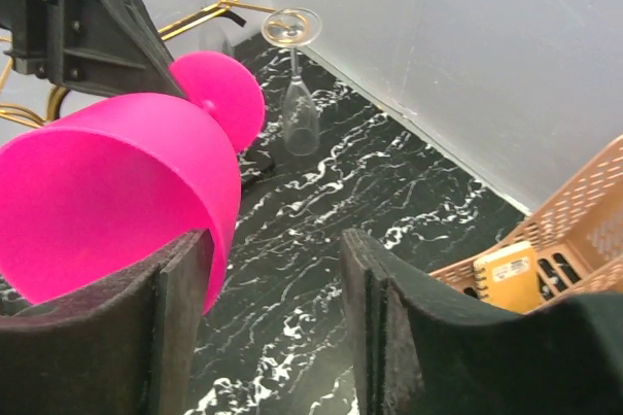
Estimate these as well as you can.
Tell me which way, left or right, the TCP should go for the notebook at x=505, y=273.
Right.
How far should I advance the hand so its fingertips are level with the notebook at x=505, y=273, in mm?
Around 149 mm.
